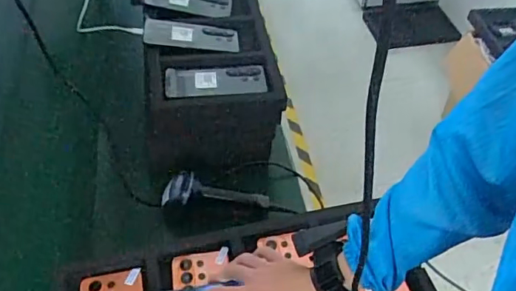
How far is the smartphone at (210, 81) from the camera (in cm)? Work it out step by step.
Opposite edges: (164, 83), (266, 80)
True span parallel to the image plane ~ 17.8 cm
Apparent span = sqrt((266 - 164)**2 + (83 - 80)**2) = 102 px
Focal length ~ 500 px
Distance from the camera = focal length * true span / apparent span = 500 * 17.8 / 102 = 87.3 cm
